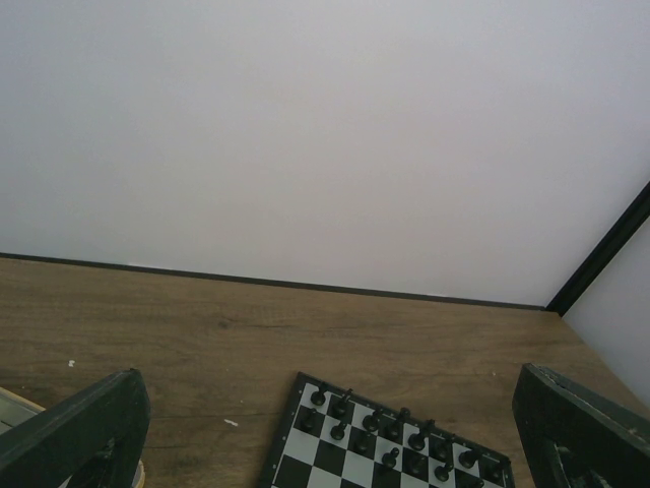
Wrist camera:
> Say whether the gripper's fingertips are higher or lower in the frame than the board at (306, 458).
higher
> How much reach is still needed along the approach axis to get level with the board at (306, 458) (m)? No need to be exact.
0.20 m
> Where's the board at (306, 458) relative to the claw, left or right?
left
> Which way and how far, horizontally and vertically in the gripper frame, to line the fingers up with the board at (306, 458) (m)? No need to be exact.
left by 0.02 m / down by 0.29 m
